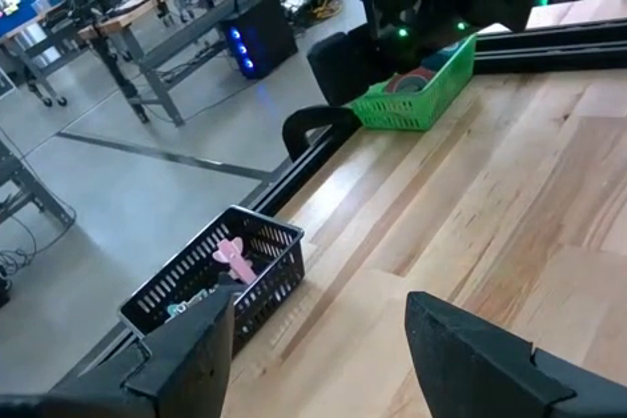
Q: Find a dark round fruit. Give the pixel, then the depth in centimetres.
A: dark round fruit not found
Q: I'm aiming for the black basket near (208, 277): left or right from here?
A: left
